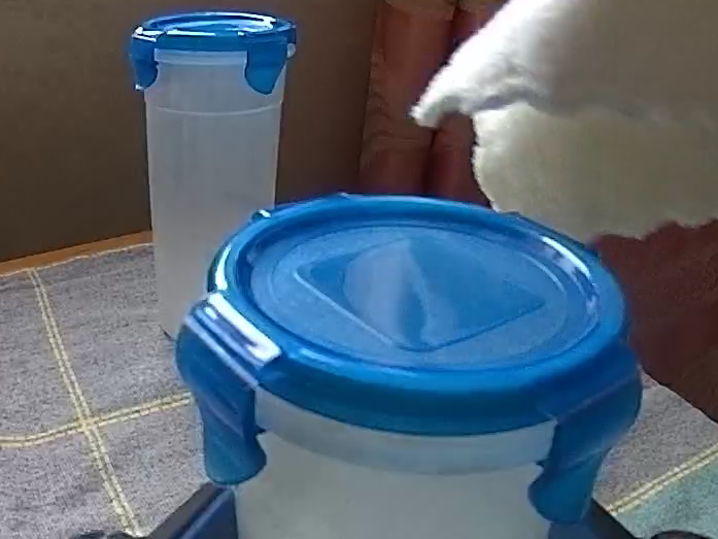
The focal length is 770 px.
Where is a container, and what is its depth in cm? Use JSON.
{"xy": [412, 379], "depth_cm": 10.4}
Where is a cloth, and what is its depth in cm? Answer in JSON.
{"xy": [692, 68], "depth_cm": 17.7}
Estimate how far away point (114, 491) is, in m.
0.302
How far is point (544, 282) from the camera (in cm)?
13.6
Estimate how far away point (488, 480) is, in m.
0.111
